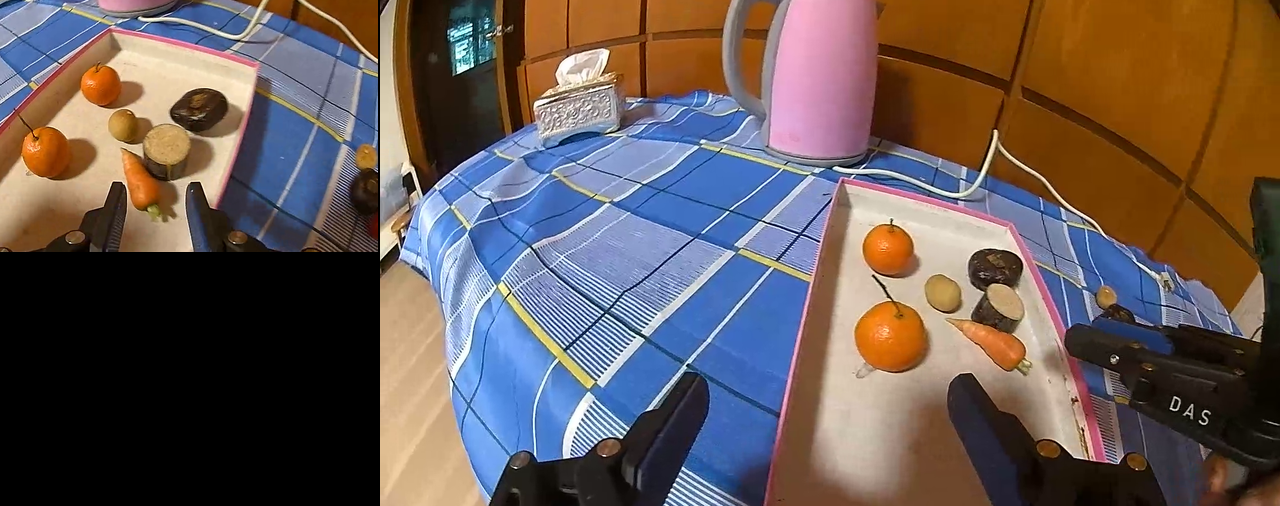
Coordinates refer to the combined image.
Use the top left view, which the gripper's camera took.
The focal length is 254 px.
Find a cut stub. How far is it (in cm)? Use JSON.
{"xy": [166, 151], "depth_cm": 17.9}
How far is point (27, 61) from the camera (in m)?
0.331
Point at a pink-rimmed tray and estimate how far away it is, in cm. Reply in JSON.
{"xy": [238, 137], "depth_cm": 19.1}
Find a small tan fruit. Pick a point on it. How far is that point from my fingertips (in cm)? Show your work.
Where the fingertips would meet: at (157, 191), depth: about 12.9 cm
Small tan fruit: at (123, 125), depth: about 20.7 cm
Ahead = object depth - fingertip depth = 20.7 - 12.9 = 7.8 cm
Right of the fingertips: about -2.8 cm
Down from the fingertips: about -3.3 cm
Straight-line distance = sqrt(ahead^2 + right^2 + down^2) = sqrt(7.8^2 + (-2.8)^2 + (-3.3)^2) = 8.9 cm
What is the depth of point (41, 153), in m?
0.177
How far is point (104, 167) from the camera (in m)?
0.202
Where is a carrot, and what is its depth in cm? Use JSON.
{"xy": [141, 183], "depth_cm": 17.1}
